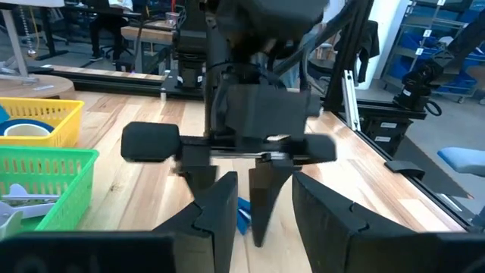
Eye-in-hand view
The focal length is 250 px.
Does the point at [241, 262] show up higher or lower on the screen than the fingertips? In the image, the point at [241, 262] appears lower than the fingertips.
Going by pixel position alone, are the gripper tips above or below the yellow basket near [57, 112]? The gripper tips appear below the yellow basket near [57, 112] in the picture.
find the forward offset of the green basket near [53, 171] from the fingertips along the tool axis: 119 mm from the fingertips.
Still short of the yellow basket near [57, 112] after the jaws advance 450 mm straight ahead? No
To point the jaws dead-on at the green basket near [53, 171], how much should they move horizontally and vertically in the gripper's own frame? To center the green basket near [53, 171] on the tool axis, the gripper moves 201 mm to the left and 58 mm down.
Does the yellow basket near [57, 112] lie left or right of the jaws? Easy: left.
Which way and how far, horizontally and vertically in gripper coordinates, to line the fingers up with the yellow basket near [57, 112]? The in-plane displacement from the gripper axis to the yellow basket near [57, 112] amounts to 272 mm to the left and 26 mm down.
